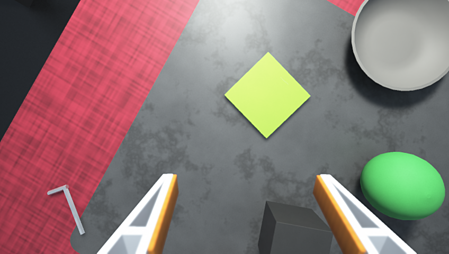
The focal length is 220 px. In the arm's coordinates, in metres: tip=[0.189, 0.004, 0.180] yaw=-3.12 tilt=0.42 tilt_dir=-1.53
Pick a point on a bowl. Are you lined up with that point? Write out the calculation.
Bowl: at (402, 42)
Going straight down, the gripper lands at: (234, 144)
Error right in the picture ≈ 0.189 m
Error up in the picture ≈ 0.119 m
Picture right, in the arm's axes = (cos(yaw), sin(yaw)) = (cos(-3.12), sin(-3.12)) = (-1.000, -0.022)
Picture up, in the arm's axes = (-sin(yaw), cos(yaw)) = (0.022, -1.000)
Move = error right × picture right + error up × picture up = 0.189 × (-1.000, -0.022) + 0.119 × (0.022, -1.000) = (-0.186, -0.123) m
Target = tip + move = (0.189, 0.004) + (-0.186, -0.123) = (0.003, -0.119) m
Length of the move = √((-0.186)² + (-0.123)²) = 0.223 m
Lined up (within 0.02 m)? 0.223 ≥ 0.02, so no
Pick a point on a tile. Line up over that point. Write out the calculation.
Tile: at (267, 95)
Going straight down, the gripper lands at: (234, 144)
Error right in the picture ≈ 0.036 m
Error up in the picture ≈ 0.058 m
Picture right, in the arm's axes = (cos(yaw), sin(yaw)) = (cos(-3.12), sin(-3.12)) = (-1.000, -0.022)
Picture up, in the arm's axes = (-sin(yaw), cos(yaw)) = (0.022, -1.000)
Move = error right × picture right + error up × picture up = 0.036 × (-1.000, -0.022) + 0.058 × (0.022, -1.000) = (-0.035, -0.059) m
Target = tip + move = (0.189, 0.004) + (-0.035, -0.059) = (0.154, -0.055) m
Length of the move = √((-0.035)² + (-0.059)²) = 0.069 m
Lined up to begin with (within 0.02 m)? 0.069 ≥ 0.02, so no
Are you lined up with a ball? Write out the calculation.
Ball: at (402, 186)
Going straight down, the gripper lands at: (234, 144)
Error right in the picture ≈ 0.148 m
Error up in the picture ≈ -0.028 m
Picture right, in the arm's axes = (cos(yaw), sin(yaw)) = (cos(-3.12), sin(-3.12)) = (-1.000, -0.022)
Picture up, in the arm's axes = (-sin(yaw), cos(yaw)) = (0.022, -1.000)
Move = error right × picture right + error up × picture up = 0.148 × (-1.000, -0.022) + (-0.028) × (0.022, -1.000) = (-0.149, 0.025) m
Target = tip + move = (0.189, 0.004) + (-0.149, 0.025) = (0.040, 0.029) m
Length of the move = √((-0.149)² + 0.025²) = 0.151 m
Lined up (within 0.02 m)? 0.151 ≥ 0.02, so no
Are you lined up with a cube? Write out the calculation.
Cube: at (293, 230)
Going straight down, the gripper lands at: (234, 144)
Error right in the picture ≈ 0.053 m
Error up in the picture ≈ -0.074 m
Picture right, in the arm's axes = (cos(yaw), sin(yaw)) = (cos(-3.12), sin(-3.12)) = (-1.000, -0.022)
Picture up, in the arm's axes = (-sin(yaw), cos(yaw)) = (0.022, -1.000)
Move = error right × picture right + error up × picture up = 0.053 × (-1.000, -0.022) + (-0.074) × (0.022, -1.000) = (-0.055, 0.073) m
Target = tip + move = (0.189, 0.004) + (-0.055, 0.073) = (0.134, 0.077) m
Length of the move = √((-0.055)² + 0.073²) = 0.091 m
Lined up (within 0.02 m)? 0.091 ≥ 0.02, so no
